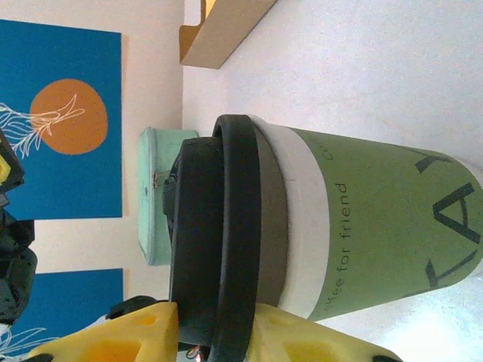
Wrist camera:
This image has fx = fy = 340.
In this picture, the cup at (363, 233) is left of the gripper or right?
right
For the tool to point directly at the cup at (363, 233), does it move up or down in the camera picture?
up
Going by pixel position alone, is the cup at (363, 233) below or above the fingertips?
above
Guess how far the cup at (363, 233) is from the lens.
4.2 in
